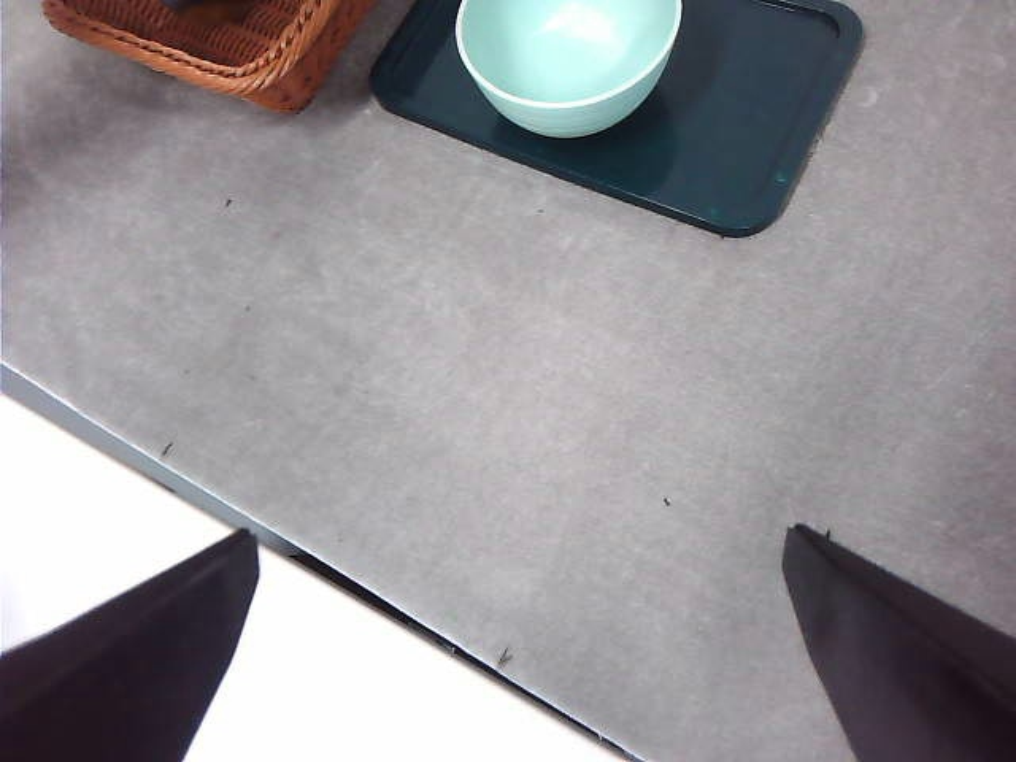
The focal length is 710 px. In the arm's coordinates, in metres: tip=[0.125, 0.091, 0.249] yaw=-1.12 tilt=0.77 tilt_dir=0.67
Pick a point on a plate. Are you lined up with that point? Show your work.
Plate: at (746, 129)
Spot straight below the gripper: (620, 624)
Gap right in the image ≈ 0.082 m
Gap up in the image ≈ 0.266 m
Image right, in the arm's axes = (cos(yaw), sin(yaw)) = (cos(-1.12), sin(-1.12)) = (0.436, -0.900)
Image up, in the arm's axes = (-sin(yaw), cos(yaw)) = (0.900, 0.436)
Move = gap right × image right + gap up × image up = 0.082 × (0.436, -0.900) + 0.266 × (0.900, 0.436) = (0.275, 0.042) m
Target = tip + move = (0.125, 0.091) + (0.275, 0.042) = (0.400, 0.133) m
Length of the move = √(0.275² + 0.042²) = 0.278 m
Lined up (within 0.02 m)? 0.278 ≥ 0.02, so no
